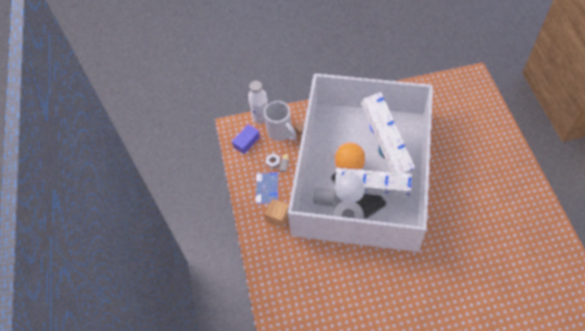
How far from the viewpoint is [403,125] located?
4.970 ft

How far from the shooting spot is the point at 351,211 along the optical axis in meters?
1.374

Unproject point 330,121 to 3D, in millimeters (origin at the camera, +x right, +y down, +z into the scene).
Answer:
(103, -119, 1534)

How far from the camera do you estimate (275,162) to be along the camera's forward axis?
4.791 feet

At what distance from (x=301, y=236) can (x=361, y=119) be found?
372 mm

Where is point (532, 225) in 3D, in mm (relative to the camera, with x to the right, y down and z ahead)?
(571, 142, 1349)

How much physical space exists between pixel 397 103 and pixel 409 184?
0.290 metres

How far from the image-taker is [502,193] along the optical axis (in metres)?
1.397

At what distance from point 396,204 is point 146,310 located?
65.7cm

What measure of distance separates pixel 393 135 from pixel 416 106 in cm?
19.7

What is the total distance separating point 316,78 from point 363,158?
0.249 m

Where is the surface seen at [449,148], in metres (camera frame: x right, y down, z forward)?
(0.406, -0.043, 1.472)

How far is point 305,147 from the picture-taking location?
1.405m

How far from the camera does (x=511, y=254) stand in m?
1.315

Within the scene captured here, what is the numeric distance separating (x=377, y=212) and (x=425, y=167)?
16.0 centimetres

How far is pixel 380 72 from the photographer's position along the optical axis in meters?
2.763

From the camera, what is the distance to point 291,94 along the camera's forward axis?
2720mm

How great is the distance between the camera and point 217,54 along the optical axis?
2.875 m
